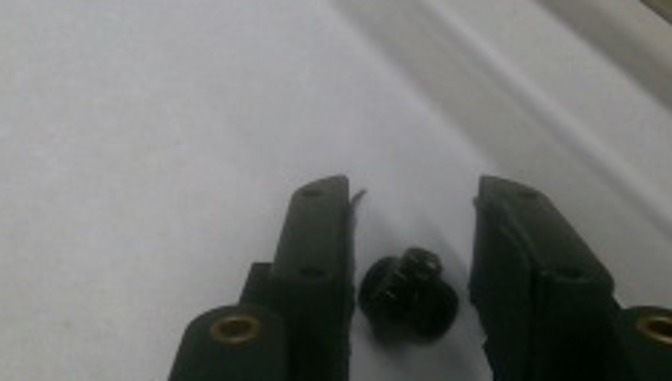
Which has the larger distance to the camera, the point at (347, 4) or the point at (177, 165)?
point at (347, 4)
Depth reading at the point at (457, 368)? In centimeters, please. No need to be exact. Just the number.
10
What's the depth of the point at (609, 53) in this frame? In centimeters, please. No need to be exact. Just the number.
14
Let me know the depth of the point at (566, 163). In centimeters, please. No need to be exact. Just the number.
12
